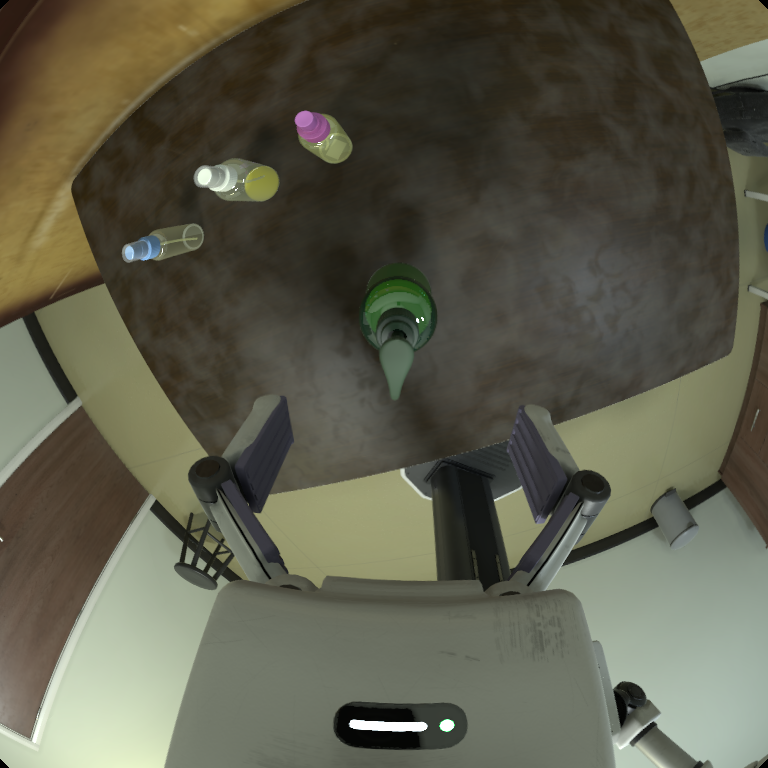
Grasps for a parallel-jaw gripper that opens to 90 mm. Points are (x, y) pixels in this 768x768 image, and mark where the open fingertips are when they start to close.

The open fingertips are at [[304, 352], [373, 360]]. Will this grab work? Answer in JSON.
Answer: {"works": false, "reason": "finger_hits_object"}

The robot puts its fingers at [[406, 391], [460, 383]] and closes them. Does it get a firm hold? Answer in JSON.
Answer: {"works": false, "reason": "finger_hits_object"}

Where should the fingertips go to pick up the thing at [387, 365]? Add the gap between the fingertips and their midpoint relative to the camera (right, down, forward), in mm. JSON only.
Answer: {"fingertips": [[367, 352], [427, 352]], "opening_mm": 41, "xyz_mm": [9, -22, 223]}

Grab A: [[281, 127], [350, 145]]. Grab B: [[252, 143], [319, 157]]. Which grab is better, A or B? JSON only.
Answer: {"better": "A", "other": "slips"}

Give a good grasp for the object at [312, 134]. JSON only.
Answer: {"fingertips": [[288, 139], [344, 121]]}

